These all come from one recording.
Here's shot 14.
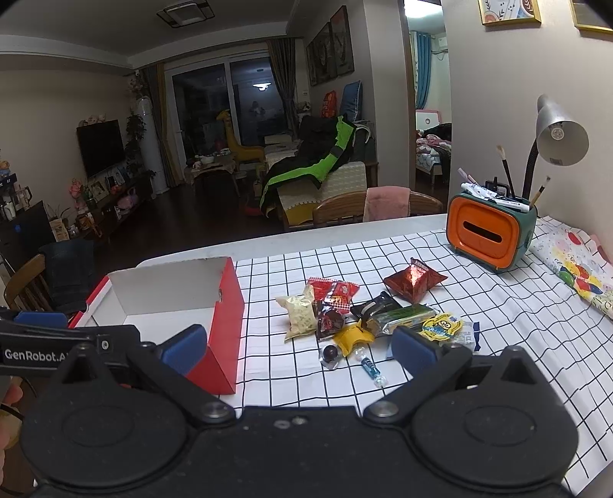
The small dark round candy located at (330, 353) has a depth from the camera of 0.405 metres.
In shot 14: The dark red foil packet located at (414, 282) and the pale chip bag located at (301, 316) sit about 0.209 metres from each other.
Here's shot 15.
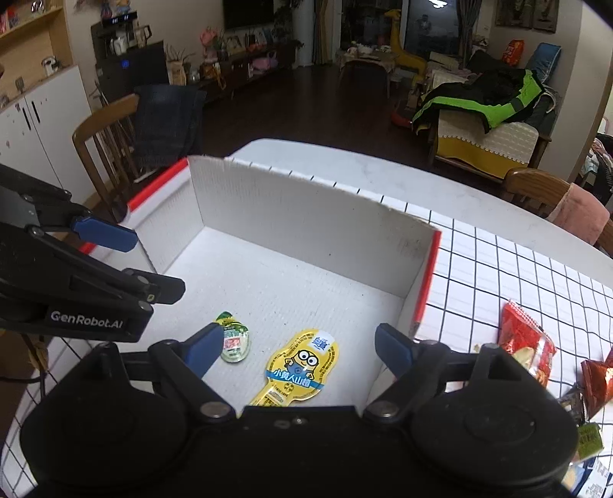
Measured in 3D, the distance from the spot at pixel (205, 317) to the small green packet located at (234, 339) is 0.051 metres.
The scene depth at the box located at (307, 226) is 0.292 metres.
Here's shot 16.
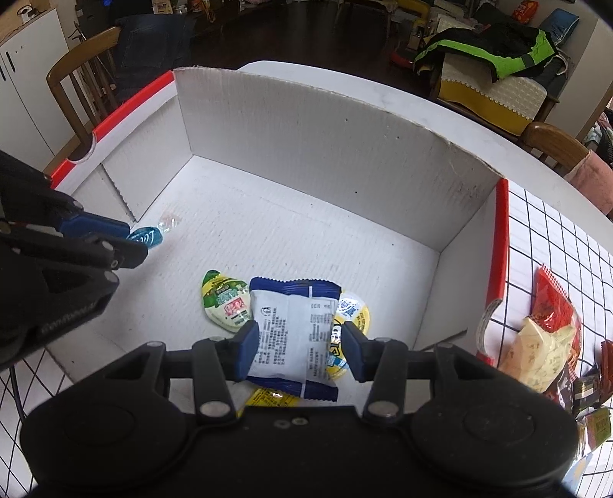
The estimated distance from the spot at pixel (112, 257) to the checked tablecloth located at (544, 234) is 0.433 metres.
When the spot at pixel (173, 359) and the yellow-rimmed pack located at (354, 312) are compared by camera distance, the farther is the yellow-rimmed pack located at (354, 312).
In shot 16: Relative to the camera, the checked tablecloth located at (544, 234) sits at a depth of 0.267 metres.
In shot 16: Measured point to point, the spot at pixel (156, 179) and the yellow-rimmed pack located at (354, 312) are 0.216 metres apart.
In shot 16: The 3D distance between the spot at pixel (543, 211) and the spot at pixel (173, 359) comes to 0.441 metres.
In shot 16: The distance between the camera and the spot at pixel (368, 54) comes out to 1.905 metres.
